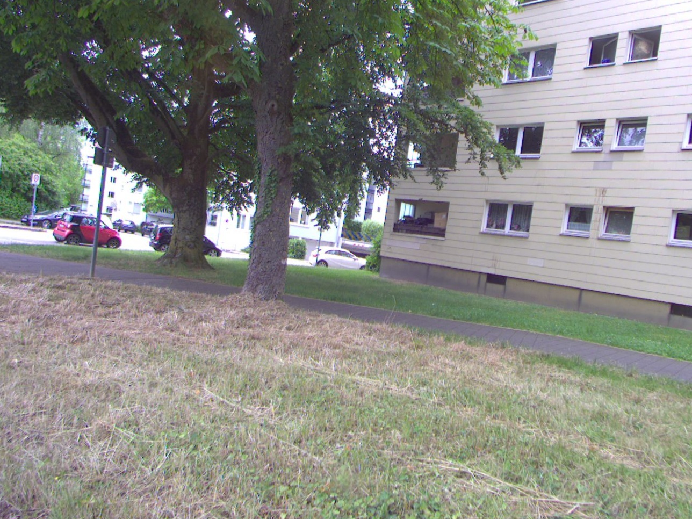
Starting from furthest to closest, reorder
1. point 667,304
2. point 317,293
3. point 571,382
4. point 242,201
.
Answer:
point 242,201, point 667,304, point 317,293, point 571,382

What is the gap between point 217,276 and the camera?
14372 mm

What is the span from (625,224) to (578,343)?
315 inches

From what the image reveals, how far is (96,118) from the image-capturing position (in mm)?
14352

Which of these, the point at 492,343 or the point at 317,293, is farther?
the point at 317,293

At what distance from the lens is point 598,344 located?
31.5ft

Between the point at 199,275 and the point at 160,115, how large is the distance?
4.65 metres

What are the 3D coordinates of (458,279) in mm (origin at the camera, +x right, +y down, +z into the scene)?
(4268, 717, 19677)

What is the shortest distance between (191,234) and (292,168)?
343 inches

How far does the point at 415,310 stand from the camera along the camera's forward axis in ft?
38.3

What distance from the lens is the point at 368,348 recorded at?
19.7ft

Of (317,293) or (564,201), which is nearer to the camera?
(317,293)

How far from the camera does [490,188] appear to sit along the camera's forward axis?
18.9 meters

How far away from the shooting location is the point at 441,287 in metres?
20.2

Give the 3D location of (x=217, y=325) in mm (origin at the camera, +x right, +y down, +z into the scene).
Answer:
(-1554, 781, 6599)

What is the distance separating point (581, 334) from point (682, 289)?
19.6 feet

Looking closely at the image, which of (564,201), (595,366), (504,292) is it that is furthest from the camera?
(504,292)

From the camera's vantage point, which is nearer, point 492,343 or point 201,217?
point 492,343

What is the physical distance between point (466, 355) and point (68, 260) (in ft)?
43.7

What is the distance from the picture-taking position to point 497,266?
18.5 meters

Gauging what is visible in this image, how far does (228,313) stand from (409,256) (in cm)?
1488

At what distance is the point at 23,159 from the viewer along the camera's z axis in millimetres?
42143

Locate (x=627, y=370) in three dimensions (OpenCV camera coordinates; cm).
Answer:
(379, 144, 681)
